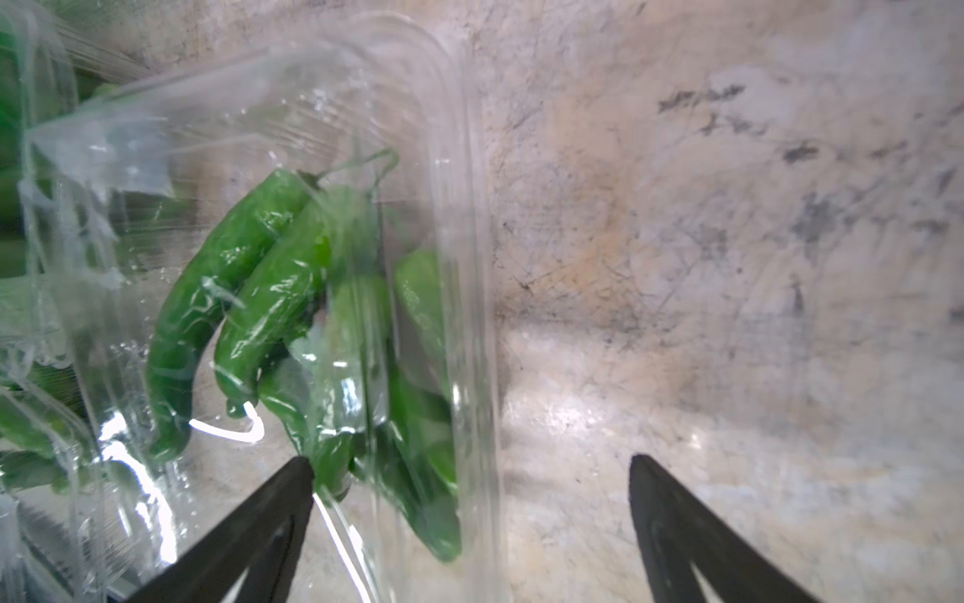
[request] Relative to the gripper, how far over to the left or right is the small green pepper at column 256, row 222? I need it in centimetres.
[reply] Should be 7.5 centimetres to the left.
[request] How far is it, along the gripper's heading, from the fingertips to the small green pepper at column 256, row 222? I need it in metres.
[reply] 0.050 metres or so.
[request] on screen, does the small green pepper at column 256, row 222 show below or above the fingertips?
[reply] In the image, the small green pepper at column 256, row 222 is above the fingertips.
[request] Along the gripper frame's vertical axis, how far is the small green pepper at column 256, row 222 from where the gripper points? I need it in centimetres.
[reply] Move the gripper 5.5 centimetres up.
